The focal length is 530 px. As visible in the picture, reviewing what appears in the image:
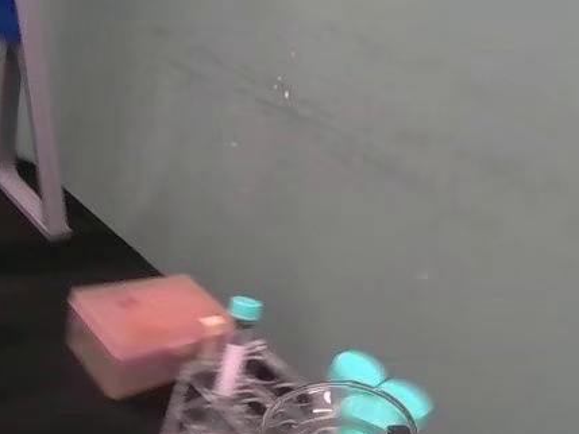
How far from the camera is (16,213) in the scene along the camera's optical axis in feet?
2.104

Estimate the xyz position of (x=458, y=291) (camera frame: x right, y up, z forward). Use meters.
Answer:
(0.217, -0.097, 0.674)

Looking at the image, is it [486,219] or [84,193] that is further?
[84,193]

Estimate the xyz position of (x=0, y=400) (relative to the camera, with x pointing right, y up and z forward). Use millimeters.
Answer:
(-212, -135, 381)

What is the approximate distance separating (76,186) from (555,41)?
42.36 inches

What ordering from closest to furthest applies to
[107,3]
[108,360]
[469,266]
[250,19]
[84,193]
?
[108,360] → [469,266] → [250,19] → [107,3] → [84,193]

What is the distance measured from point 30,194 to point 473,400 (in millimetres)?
623

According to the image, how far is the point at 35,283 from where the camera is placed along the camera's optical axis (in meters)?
0.525

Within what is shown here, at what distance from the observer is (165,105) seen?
1039 millimetres

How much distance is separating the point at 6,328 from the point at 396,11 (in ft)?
1.918

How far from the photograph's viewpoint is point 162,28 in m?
1.024

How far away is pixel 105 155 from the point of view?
1.193 metres

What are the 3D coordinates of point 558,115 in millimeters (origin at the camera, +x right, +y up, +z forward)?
(295, 112, 586)

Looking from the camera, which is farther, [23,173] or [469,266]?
[23,173]

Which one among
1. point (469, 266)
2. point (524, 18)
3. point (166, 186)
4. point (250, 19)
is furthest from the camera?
point (166, 186)

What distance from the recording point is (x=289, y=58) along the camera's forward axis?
2.722ft

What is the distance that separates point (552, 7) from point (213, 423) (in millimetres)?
549

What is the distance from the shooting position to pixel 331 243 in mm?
802

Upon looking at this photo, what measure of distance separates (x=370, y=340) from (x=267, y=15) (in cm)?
52.3

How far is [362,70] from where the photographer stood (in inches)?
29.37

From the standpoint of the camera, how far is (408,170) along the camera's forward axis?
710 millimetres

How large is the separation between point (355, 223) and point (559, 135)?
0.290 meters

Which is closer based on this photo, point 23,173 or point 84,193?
point 23,173
